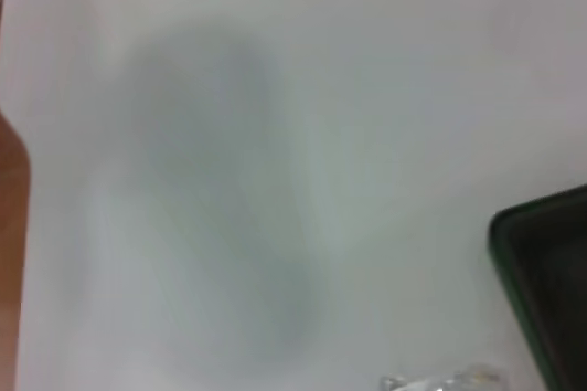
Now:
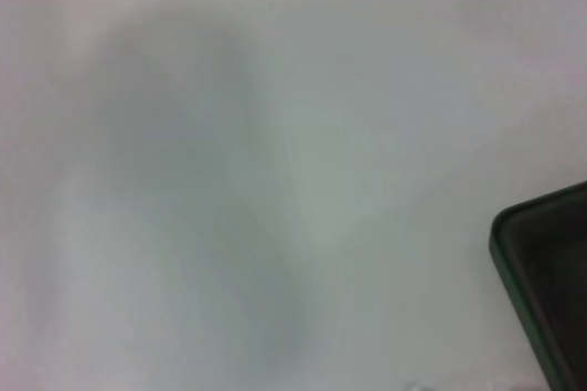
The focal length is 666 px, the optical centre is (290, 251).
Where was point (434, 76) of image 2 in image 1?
[441, 89]
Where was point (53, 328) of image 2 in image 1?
[81, 310]
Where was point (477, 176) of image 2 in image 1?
[478, 181]
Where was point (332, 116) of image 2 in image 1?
[345, 123]
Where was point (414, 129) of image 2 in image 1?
[421, 137]
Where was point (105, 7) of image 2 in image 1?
[139, 19]
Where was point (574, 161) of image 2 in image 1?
[569, 170]
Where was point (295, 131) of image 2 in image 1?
[310, 137]
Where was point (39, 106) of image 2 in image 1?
[75, 108]
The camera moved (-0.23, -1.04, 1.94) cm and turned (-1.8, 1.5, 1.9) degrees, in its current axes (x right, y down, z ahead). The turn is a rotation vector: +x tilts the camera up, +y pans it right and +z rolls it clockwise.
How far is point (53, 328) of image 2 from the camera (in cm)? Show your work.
Match in image 1: (81, 310)
Lens distortion: small
With the camera's turn undone = (81, 310) rotated by (1.8, -1.5, -1.9) degrees = (64, 297)
Parallax in y = 297 - 328 = -31 px
Pixels from centre = 297 - 251 = 46 px
Depth = (focal length · move down - pixels from centre · move ahead) / parallax = (666 · (-1.04) - 46 · 1.94) / (-31) = (-692.64 - 89.24) / (-31) = -781.88 / (-31) = 25.2 cm
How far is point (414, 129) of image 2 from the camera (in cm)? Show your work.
Match in image 1: (421, 137)
Lens distortion: small
With the camera's turn undone = (421, 137) rotated by (1.8, -1.5, -1.9) degrees = (400, 112)
Parallax in y = 112 - 129 = -17 px
Pixels from centre = 112 - 251 = -139 px
Depth = (focal length · move down - pixels from centre · move ahead) / parallax = (666 · (-1.04) - (-139) · 1.94) / (-17) = (-692.64 - (-269.66)) / (-17) = -422.98 / (-17) = 24.9 cm
